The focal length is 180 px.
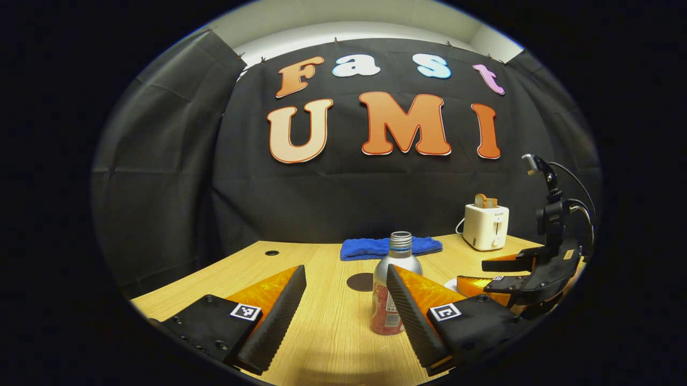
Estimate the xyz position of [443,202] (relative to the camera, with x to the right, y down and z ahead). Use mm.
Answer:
(428, 29, 643)

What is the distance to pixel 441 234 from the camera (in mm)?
662

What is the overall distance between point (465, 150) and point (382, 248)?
60.6 centimetres

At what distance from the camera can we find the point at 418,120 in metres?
0.604

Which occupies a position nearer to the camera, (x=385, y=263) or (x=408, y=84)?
(x=385, y=263)

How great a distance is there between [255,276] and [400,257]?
412 mm

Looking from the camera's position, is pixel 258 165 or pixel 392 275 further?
pixel 258 165

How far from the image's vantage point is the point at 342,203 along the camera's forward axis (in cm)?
66.7

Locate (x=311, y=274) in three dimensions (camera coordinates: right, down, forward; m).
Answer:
(-0.087, 0.249, 0.432)

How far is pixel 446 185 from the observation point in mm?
632

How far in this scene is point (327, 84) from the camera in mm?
629

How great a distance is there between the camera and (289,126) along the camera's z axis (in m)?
0.660

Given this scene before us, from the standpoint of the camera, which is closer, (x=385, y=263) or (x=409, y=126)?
(x=385, y=263)

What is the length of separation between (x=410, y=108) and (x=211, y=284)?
100.2 cm

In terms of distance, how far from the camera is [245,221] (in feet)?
2.325

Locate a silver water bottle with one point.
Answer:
[381,271]

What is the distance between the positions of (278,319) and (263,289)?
32 mm

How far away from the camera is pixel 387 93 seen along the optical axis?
0.605 metres

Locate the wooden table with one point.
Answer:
(322, 333)
